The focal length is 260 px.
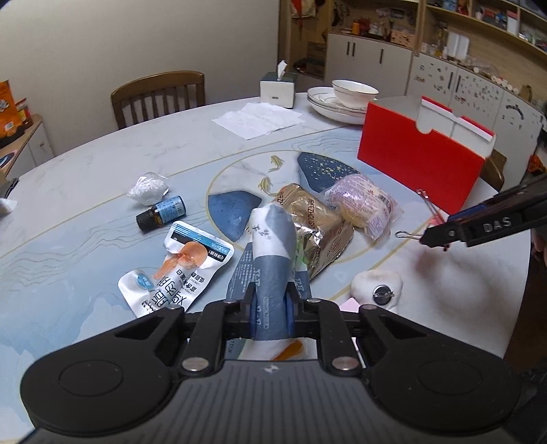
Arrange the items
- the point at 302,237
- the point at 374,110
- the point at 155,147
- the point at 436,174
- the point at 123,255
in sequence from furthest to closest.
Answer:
the point at 155,147, the point at 374,110, the point at 436,174, the point at 123,255, the point at 302,237

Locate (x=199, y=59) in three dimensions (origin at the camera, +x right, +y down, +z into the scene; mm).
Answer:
(-358, -846, 1051)

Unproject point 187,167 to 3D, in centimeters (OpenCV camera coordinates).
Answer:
(-13.7, -9.9, 39.7)

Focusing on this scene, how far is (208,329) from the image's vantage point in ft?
0.255

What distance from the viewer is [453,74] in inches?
52.14

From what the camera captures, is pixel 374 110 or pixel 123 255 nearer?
pixel 123 255

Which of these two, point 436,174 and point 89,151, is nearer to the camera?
point 436,174

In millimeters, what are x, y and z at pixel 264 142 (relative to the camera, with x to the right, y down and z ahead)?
(-11, -159, 462)

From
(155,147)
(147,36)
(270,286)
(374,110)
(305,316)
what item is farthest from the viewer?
(147,36)

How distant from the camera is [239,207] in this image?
32.7cm

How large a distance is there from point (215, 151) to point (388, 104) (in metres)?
0.339

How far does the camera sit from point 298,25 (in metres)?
2.410

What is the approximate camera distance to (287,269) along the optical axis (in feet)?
0.444

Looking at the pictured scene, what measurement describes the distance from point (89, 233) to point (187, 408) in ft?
1.099

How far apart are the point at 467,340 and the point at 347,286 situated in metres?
0.152

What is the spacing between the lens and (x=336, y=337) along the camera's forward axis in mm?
73

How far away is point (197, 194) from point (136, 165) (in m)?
0.164

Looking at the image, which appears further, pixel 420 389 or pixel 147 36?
pixel 147 36

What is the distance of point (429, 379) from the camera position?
46 millimetres

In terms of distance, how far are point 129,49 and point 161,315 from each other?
4.149 feet

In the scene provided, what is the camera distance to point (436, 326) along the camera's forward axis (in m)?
0.207

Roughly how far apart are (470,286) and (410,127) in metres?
0.242

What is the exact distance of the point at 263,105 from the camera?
60.4 centimetres
